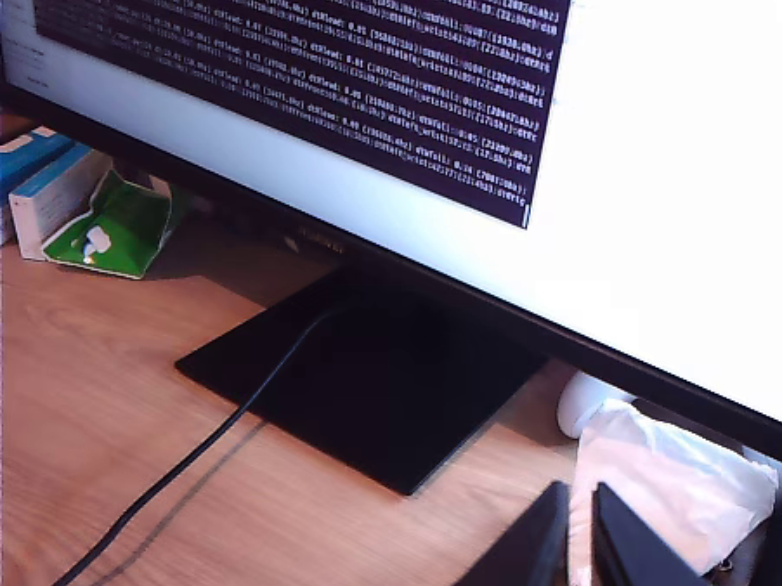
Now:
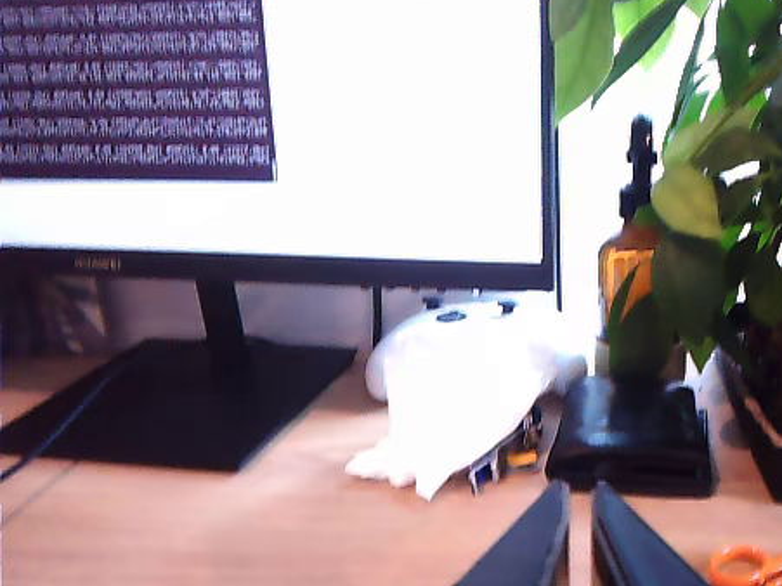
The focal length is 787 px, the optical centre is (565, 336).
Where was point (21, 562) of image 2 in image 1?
[183, 556]
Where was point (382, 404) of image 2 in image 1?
[569, 442]
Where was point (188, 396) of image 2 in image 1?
[381, 359]
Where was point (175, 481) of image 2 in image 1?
[346, 485]
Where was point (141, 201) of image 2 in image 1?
[377, 193]
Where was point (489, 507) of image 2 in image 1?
out of view
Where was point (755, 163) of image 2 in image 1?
out of view
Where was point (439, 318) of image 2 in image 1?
hidden
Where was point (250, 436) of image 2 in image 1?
[428, 447]
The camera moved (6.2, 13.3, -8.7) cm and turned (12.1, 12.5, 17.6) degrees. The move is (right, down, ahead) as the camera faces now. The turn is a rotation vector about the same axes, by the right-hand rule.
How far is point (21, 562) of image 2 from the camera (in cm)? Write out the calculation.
Match in image 1: (183, 556)
Lens distortion: small
Corrected for the turn = (183, 556) rotated by (-12.1, -12.5, -17.6) degrees = (25, 966)
Parallax in y = 966 − 562 = 404 px
Pixels from centre = 966 − 336 = 630 px
Depth = (focal length × move down − pixels from centre × move ahead) / parallax = (787 × 13.3 − 630 × (-8.7)) / 404 = (10467.1 − (-5481)) / 404 = 15948.1 / 404 = 39.5 cm
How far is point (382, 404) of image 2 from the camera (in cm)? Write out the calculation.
Match in image 1: (569, 442)
Lens distortion: small
Corrected for the turn = (569, 442) rotated by (-12.1, -12.5, -17.6) degrees = (454, 641)
Parallax in y = 641 − 404 = 237 px
Pixels from centre = 641 − 336 = 305 px
Depth = (focal length × move down − pixels from centre × move ahead) / parallax = (787 × 13.3 − 305 × (-8.7)) / 237 = (10467.1 − (-2653.5)) / 237 = 13120.6 / 237 = 55.4 cm
